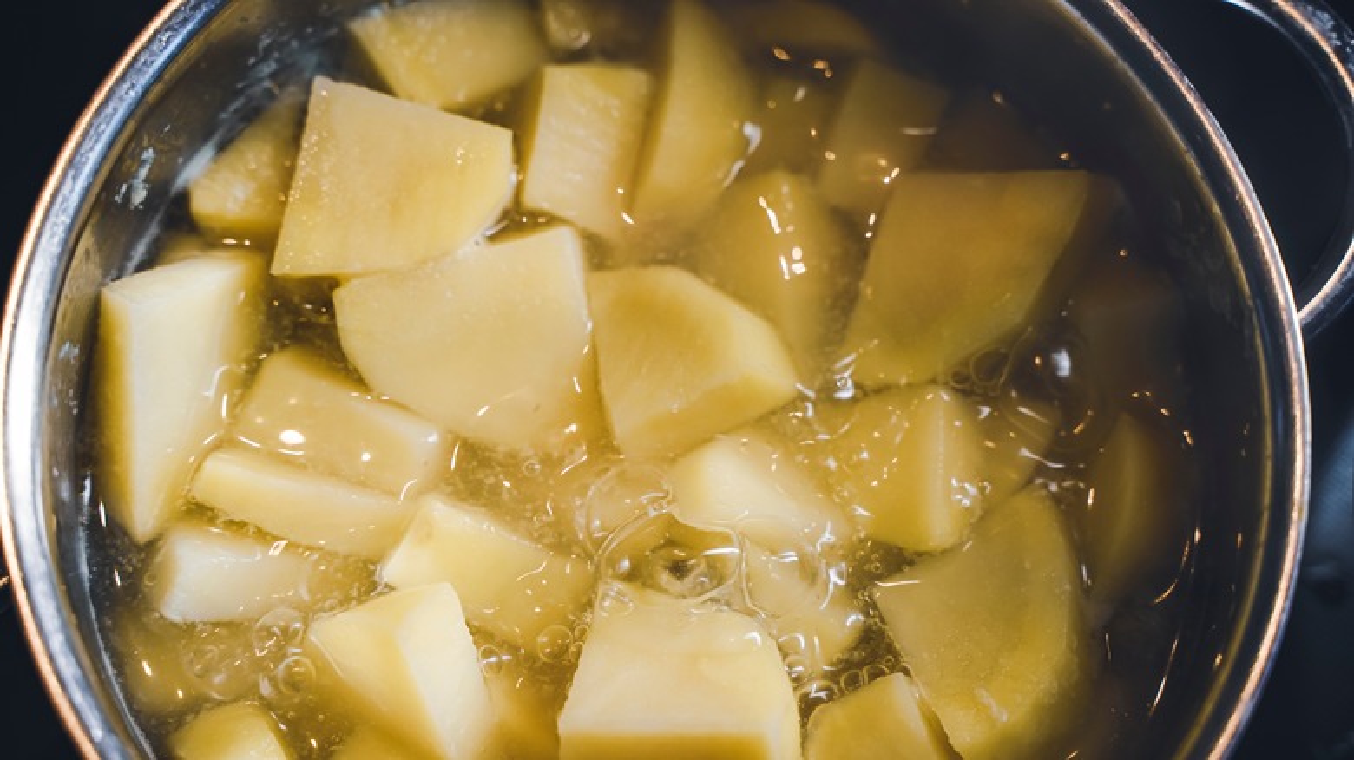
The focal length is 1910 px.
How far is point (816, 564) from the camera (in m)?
0.29
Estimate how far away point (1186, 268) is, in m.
0.30
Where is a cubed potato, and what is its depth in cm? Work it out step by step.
Position in the image: (170, 375)
Edges: (122, 524), (209, 254)
Size in pixels = √((209 − 122)² + (524 − 254)²) = 284 px
Real size ≈ 4.3 cm
Depth = focal length × real size / size in pixels = 1910 × 4.3 / 284 = 28.9 cm
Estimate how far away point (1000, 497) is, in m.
0.29
